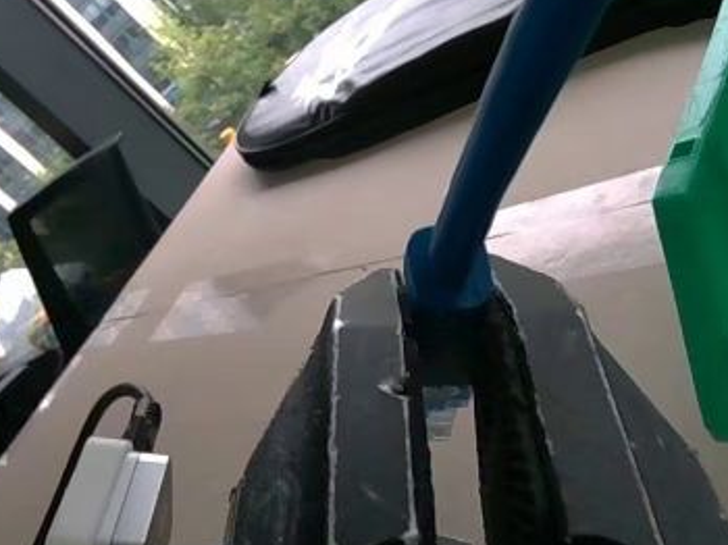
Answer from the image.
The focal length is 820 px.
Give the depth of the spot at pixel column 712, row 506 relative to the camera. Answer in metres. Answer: 0.065 metres
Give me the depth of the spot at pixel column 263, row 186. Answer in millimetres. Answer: 681 millimetres
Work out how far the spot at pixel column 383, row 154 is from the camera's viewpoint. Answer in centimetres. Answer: 55.6 centimetres
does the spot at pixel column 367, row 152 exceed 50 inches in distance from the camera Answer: No
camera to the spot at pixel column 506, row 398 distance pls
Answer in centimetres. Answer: 7.4 centimetres
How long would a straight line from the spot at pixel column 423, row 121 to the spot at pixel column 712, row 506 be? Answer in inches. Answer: 20.3 inches
